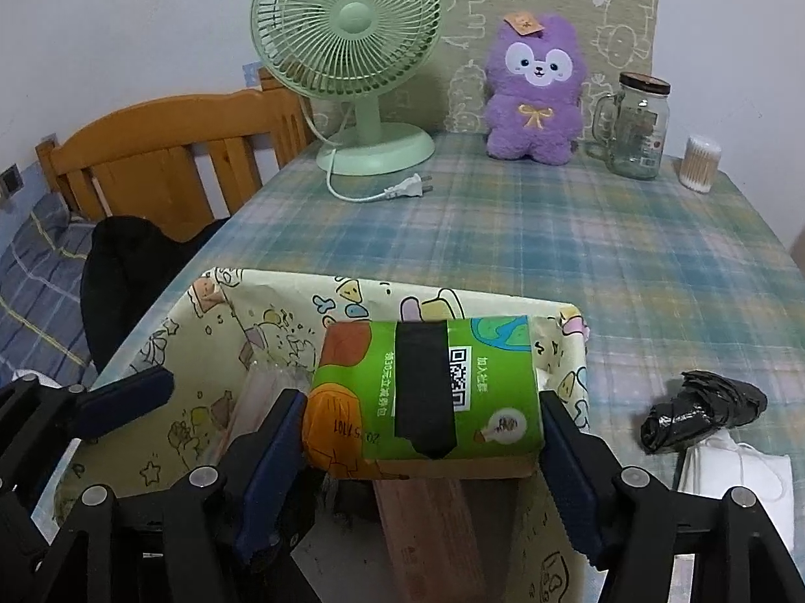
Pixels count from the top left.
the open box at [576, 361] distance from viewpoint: 15 cm
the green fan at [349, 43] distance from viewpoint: 36 cm
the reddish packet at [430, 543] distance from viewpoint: 15 cm
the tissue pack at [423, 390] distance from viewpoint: 12 cm
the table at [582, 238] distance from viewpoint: 38 cm
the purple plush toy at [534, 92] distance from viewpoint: 46 cm
